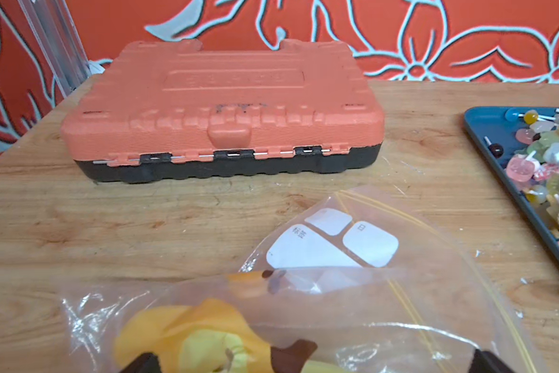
<question>Whats the length of the orange tool case
Use centimeters. Format: JSON</question>
<answer>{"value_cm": 25.4}</answer>
<question>i need the depth for the orange tool case
Use centimeters. Format: JSON</question>
<answer>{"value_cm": 26.0}</answer>
<question>For this image, determine the depth of the blue tray. Use centimeters. Format: JSON</question>
<answer>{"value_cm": 37.7}</answer>
